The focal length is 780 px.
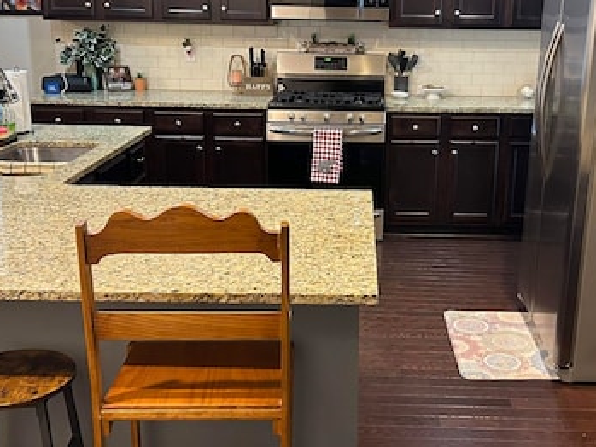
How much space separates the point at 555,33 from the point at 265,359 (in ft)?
7.30

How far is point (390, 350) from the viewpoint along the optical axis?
11.9ft

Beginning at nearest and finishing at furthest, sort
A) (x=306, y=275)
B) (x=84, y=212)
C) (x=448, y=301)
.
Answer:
(x=306, y=275)
(x=84, y=212)
(x=448, y=301)

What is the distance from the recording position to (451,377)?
3.36 metres

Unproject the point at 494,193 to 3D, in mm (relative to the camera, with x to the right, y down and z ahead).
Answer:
(1326, -202, 5182)

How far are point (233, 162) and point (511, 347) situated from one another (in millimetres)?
2382

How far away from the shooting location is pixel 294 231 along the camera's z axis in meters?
2.43

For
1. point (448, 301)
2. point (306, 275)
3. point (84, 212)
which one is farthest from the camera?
point (448, 301)

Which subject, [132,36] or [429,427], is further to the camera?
[132,36]

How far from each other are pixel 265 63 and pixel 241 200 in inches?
121

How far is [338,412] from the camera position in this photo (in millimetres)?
2275

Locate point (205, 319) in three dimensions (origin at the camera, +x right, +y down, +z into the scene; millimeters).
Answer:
(-199, 210, 1720)

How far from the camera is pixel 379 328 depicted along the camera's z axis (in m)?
3.86

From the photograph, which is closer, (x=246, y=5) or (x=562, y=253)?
(x=562, y=253)

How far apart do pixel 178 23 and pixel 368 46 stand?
1347 mm

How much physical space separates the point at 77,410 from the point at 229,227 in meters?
1.06

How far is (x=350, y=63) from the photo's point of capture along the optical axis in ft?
18.1

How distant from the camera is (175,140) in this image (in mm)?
5272

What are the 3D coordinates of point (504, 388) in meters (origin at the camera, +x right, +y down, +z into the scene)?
(0.88, 0.70, 3.27)

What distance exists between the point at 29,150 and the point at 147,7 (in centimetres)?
204

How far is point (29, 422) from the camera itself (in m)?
2.38

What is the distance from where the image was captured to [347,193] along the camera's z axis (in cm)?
289

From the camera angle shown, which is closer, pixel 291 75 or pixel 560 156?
pixel 560 156
